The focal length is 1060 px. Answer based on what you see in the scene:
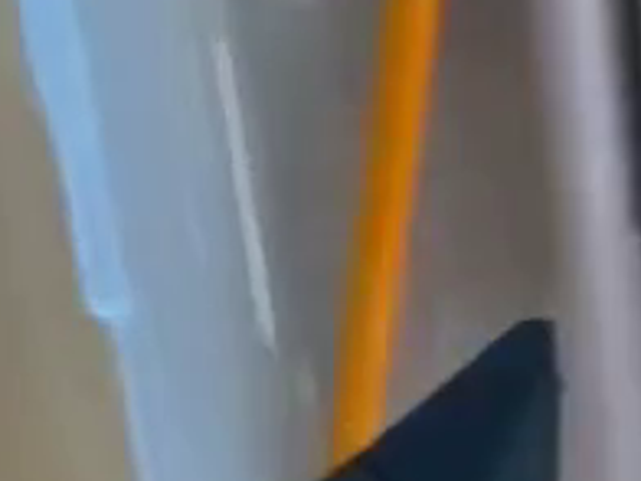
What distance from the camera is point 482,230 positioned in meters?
0.160

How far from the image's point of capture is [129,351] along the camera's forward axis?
0.561ft

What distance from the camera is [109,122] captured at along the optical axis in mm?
163

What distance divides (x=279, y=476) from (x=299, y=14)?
0.231 ft

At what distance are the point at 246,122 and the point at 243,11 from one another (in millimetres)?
16

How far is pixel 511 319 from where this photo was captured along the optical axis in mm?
162

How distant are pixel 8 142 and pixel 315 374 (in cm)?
5.5

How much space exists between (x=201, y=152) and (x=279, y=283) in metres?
0.022

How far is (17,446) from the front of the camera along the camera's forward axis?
177mm

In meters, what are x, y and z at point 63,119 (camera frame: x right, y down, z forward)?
(-0.035, -0.017, 0.164)

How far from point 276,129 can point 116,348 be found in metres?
0.041

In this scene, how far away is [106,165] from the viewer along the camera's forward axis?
0.539 feet

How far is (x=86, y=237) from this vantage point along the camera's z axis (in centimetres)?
16.7

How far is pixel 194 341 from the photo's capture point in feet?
0.555

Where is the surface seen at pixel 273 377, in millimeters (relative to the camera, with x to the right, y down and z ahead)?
(-6, 21, 169)

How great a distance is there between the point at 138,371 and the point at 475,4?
7.4 centimetres

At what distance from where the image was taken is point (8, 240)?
0.556 feet

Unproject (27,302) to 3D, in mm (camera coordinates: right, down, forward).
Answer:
(-40, 9, 171)
